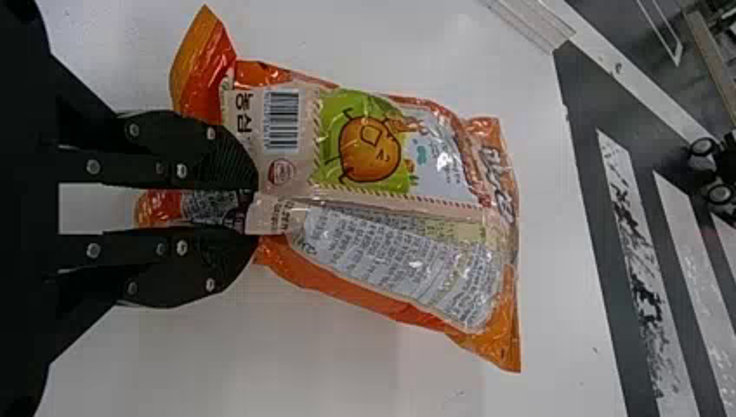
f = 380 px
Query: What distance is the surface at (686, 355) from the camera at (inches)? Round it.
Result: Close to 81 inches.
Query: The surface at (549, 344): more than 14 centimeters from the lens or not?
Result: yep
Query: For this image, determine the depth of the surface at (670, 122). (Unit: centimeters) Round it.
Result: I'd say 360 centimeters.
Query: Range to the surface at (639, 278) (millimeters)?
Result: Looks like 2089 millimeters.
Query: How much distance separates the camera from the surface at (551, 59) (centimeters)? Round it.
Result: Somewhere near 58 centimeters.
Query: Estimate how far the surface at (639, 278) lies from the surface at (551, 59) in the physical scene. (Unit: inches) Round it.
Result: My estimate is 80 inches.
